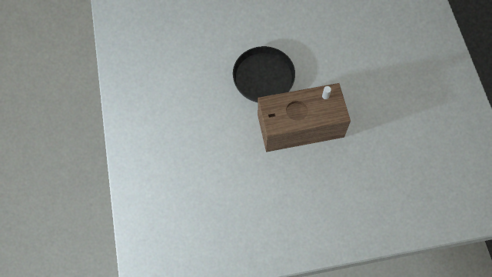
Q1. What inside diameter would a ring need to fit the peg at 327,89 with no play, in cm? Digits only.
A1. 1

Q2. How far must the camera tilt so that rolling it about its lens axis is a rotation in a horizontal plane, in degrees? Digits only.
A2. 23

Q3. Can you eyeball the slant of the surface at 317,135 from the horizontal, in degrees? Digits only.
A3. 90

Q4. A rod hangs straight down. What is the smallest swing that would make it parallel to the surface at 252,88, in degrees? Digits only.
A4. 90

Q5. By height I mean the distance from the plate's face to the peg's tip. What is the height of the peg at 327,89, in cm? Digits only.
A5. 2

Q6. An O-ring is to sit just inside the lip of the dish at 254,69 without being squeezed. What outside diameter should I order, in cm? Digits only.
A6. 9

